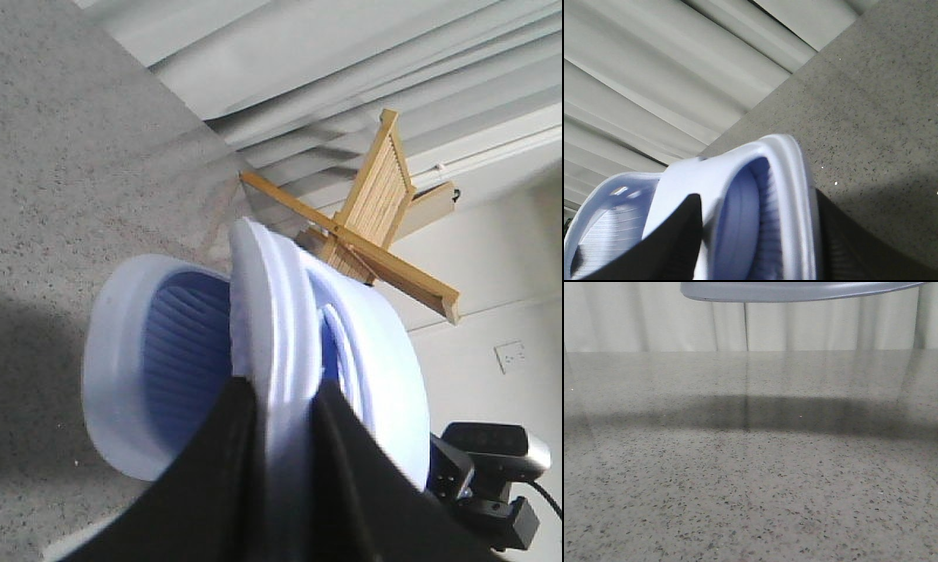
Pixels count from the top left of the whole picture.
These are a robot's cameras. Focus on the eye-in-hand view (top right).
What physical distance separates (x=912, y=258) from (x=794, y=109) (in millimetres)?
342

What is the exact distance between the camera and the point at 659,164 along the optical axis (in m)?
1.084

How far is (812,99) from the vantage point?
1.645 feet

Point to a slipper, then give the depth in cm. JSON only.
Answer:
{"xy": [795, 175], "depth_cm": 11.0}

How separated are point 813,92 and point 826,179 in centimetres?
19.8

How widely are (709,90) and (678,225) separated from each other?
658mm

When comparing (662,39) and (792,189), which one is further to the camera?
(662,39)

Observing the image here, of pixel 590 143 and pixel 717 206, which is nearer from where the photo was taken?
pixel 717 206

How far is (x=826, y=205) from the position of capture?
0.096 metres

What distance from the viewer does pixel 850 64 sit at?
18.00 inches

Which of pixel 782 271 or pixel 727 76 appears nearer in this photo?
pixel 782 271

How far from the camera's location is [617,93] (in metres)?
0.786

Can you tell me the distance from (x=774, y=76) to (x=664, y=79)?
0.267 metres

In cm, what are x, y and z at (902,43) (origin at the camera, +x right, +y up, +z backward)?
(19.7, 11.9, -38.0)

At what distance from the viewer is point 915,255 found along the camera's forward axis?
238mm

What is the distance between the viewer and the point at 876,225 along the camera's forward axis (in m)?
0.281

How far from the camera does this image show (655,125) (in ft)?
2.786

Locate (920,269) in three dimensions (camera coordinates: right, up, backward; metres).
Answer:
(0.037, -0.030, -0.063)
